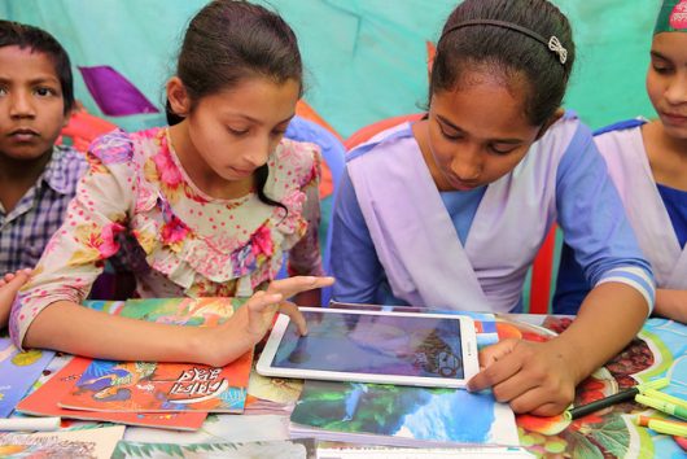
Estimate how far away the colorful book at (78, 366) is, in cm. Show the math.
Endpoints: (20, 402), (204, 421)
Real span: about 19.2 cm
Apparent span = sqrt((204 - 20)^2 + (421 - 402)^2) = 185 px
Focal length: about 670 px
Depth = focal length * real span / apparent span = 670 * 19.2 / 185 = 69.5 cm
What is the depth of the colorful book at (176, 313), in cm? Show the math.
Endpoints: (85, 303), (243, 303)
Real span: about 22.8 cm
Apparent span = 243 - 85 = 158 px
Depth = focal length * real span / apparent span = 670 * 22.8 / 158 = 96.7 cm
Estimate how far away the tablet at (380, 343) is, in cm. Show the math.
Endpoints: (266, 342), (478, 352)
Real span: about 26.1 cm
Apparent span = sqrt((478 - 266)^2 + (352 - 342)^2) = 212 px
Depth = focal length * real span / apparent span = 670 * 26.1 / 212 = 82.5 cm
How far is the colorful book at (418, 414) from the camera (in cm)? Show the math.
Endpoints: (293, 410), (515, 421)
Real span: about 23.0 cm
Apparent span = sqrt((515 - 293)^2 + (421 - 410)^2) = 222 px
Depth = focal length * real span / apparent span = 670 * 23.0 / 222 = 69.4 cm
